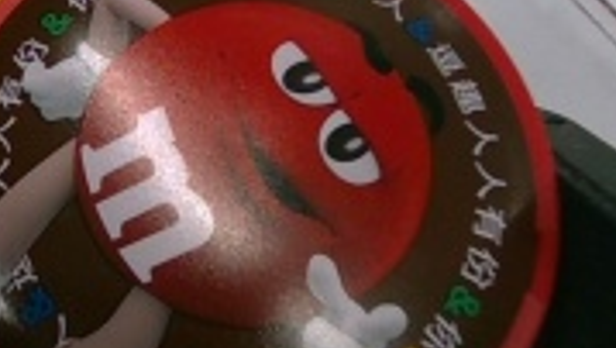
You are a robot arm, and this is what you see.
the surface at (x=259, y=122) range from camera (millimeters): 82
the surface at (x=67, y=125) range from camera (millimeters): 77
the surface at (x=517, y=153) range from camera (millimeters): 87
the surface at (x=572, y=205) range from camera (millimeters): 86
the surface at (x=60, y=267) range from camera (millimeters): 74
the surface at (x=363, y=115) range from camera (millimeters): 85
